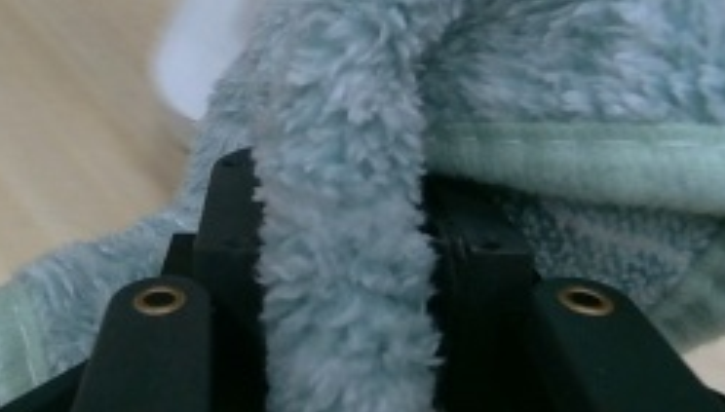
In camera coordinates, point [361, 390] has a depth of 6.7 cm.
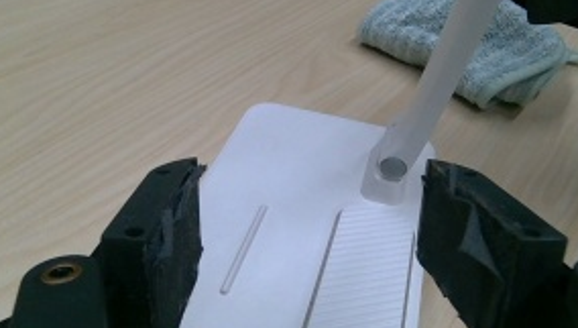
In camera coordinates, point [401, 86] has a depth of 35.6 cm.
